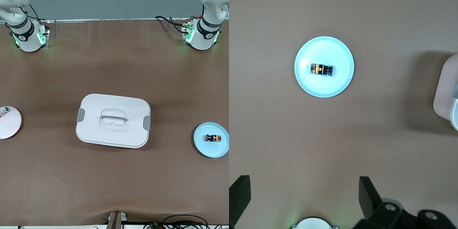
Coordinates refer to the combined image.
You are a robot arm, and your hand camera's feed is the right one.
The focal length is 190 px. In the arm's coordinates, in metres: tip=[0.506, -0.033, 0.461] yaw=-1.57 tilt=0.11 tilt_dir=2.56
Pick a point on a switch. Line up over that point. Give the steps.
Switch: at (322, 70)
Where the gripper would land: (321, 110)
Gap right in the image ≈ 0.005 m
Gap up in the image ≈ 0.129 m
Image right, in the arm's axes = (cos(yaw), sin(yaw)) = (cos(-1.57), sin(-1.57)) = (0.001, -1.000)
Image up, in the arm's axes = (-sin(yaw), cos(yaw)) = (1.000, 0.001)
Move = gap right * image right + gap up * image up = 0.005 * (0.001, -1.000) + 0.129 * (1.000, 0.001) = (0.129, -0.005) m
Target = tip + move = (0.506, -0.033) + (0.129, -0.005) = (0.635, -0.038) m
Length of the move = sqrt(0.129^2 + (-0.005)^2) = 0.129 m
Lined up before moving (within 0.02 m)? 0.129 >= 0.02, so no
